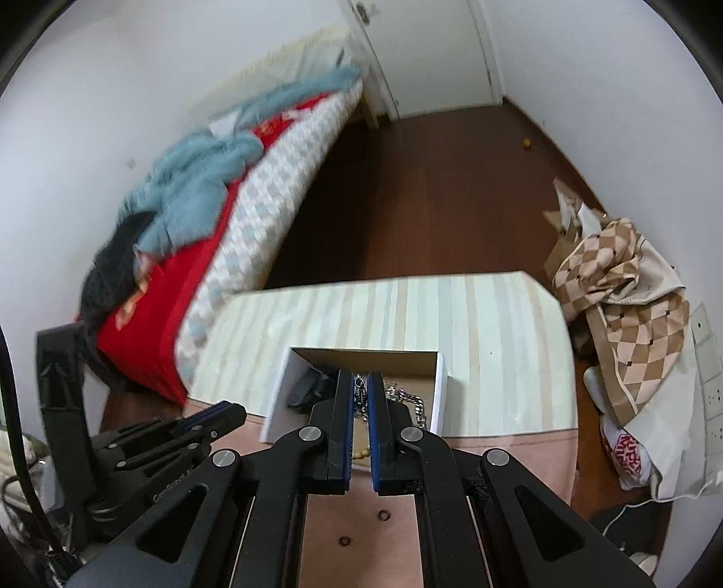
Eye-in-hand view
The z-distance from the camera to the surface at (342, 475) is 63 mm.
As the crow flies, the surface at (397, 274) to the surface at (217, 102) is 2179 mm.
Measured from the camera, the surface at (509, 110) is 1442 mm away.
The scene depth at the surface at (217, 102) is 1636 mm.
The surface at (558, 378) and the surface at (339, 166) differ in depth, and the closer of them is the surface at (558, 378).
